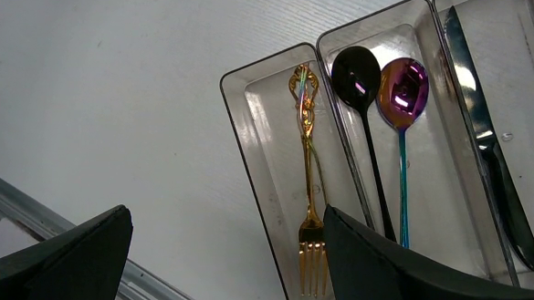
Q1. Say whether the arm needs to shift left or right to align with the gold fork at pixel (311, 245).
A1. Right.

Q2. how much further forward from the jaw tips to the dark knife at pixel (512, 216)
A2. Approx. 0.072 metres.

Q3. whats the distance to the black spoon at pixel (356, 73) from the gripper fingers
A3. Approx. 0.201 metres.

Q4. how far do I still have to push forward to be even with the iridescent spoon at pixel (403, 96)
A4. Approx. 0.145 metres.

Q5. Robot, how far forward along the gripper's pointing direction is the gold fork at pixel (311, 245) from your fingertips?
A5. Approx. 0.073 metres.

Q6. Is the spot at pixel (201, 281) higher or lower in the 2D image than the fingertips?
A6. Lower.

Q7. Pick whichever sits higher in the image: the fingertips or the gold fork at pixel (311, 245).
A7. The fingertips.

